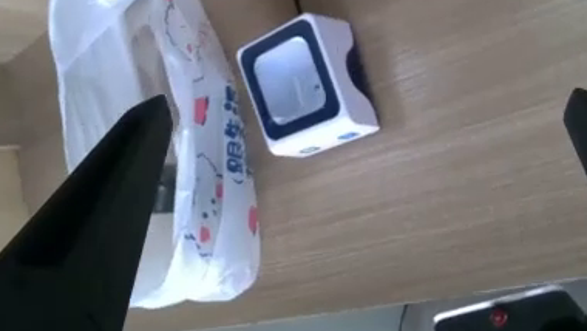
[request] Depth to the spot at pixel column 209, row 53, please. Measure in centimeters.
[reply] It's about 52.0 cm away.
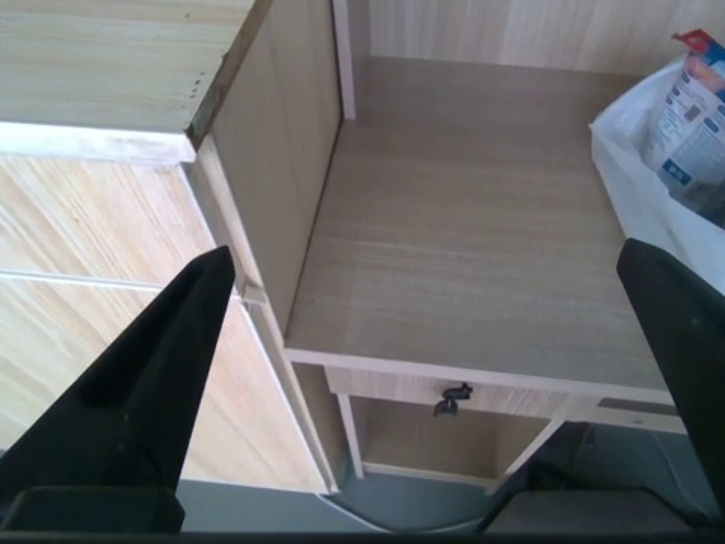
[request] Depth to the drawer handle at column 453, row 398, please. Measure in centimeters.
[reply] It's about 49.3 cm away.
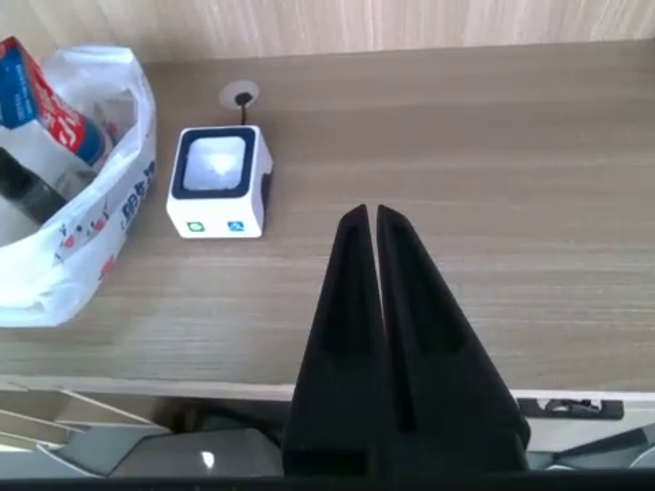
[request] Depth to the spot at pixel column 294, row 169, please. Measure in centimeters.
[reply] It's about 54.2 cm away.
